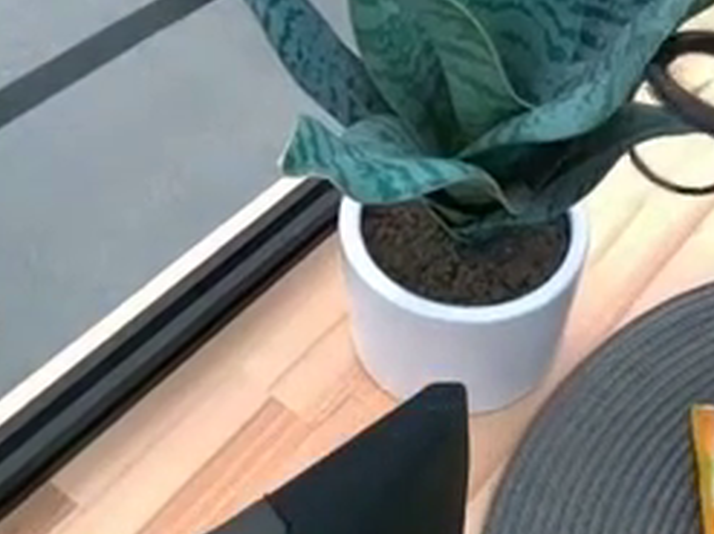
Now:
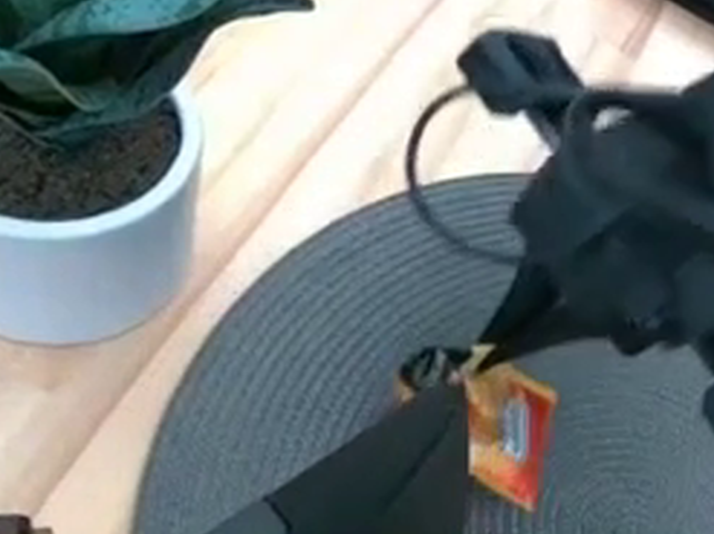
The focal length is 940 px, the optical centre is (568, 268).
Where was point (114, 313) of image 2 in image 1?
[496, 388]
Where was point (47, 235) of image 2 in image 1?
[458, 316]
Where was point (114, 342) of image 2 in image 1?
[492, 414]
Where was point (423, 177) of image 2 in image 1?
out of view
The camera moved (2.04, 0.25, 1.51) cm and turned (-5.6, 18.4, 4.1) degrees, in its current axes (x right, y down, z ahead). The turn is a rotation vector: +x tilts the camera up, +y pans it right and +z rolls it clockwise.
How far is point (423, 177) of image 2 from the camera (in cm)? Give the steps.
Match in image 1: out of view, so can't triangulate
Depth ~ 44.8 cm
